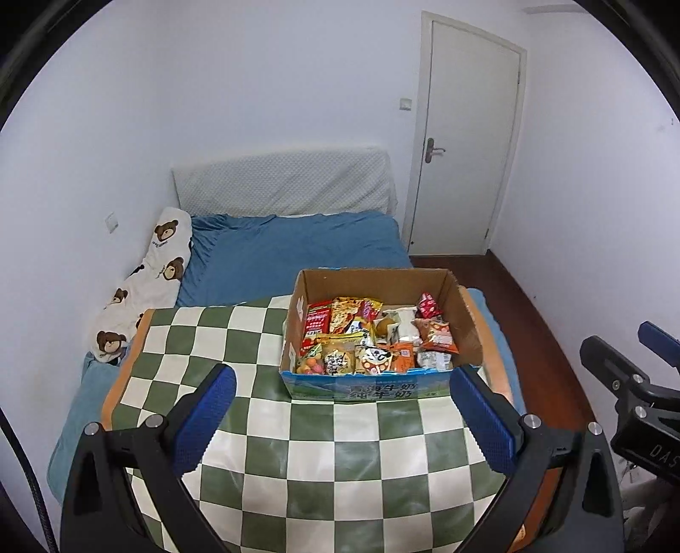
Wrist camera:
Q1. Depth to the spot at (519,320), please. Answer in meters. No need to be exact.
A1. The depth is 1.7 meters.

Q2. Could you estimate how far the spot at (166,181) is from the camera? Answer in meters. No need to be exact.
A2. That's 1.4 meters.

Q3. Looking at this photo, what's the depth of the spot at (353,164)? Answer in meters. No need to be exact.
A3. That's 1.6 meters.

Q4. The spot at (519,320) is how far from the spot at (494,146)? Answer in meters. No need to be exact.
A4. That's roughly 1.4 meters.

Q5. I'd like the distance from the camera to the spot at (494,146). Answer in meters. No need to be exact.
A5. Approximately 1.6 meters.

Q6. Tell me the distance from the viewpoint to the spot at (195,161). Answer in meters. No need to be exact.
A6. 1.5 meters, roughly.

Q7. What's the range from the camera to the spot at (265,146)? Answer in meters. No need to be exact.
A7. 1.5 meters or so.

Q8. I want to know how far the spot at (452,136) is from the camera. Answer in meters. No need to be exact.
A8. About 1.6 meters from the camera.

